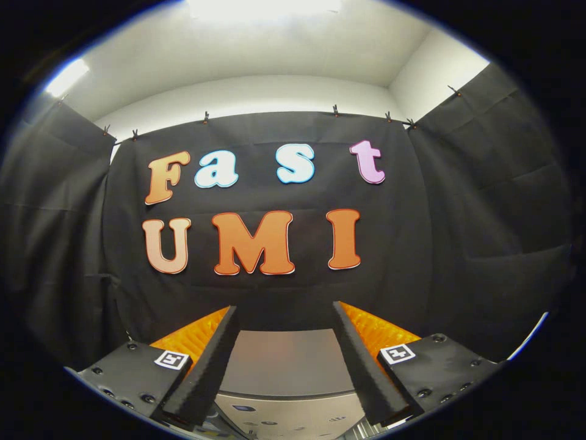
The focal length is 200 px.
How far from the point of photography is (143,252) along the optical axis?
2.752ft

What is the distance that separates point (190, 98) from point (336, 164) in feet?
4.664

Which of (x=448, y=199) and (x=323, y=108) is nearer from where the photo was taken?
(x=448, y=199)

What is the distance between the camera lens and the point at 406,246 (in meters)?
0.902

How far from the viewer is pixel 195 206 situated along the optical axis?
901mm

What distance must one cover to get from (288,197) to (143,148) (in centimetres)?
111.9

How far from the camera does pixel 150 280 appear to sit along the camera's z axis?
0.811 m

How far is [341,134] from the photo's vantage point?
1055 millimetres

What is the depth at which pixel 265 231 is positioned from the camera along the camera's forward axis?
34.98 inches

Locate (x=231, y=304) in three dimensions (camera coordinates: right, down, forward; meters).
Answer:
(-0.290, 0.460, 0.819)

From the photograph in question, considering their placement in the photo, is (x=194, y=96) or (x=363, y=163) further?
(x=194, y=96)

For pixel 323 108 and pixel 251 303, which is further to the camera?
pixel 323 108

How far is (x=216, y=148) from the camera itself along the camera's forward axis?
39.40 inches

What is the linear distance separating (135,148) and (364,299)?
181.2 centimetres

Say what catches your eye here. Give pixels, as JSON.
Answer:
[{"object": "control panel", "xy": [289, 418]}, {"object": "washing machine", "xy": [284, 367]}]

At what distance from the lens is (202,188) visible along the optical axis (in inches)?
36.57

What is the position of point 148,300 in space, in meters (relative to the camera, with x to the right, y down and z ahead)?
(-0.804, 0.521, 0.784)

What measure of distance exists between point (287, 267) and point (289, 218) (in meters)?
0.256
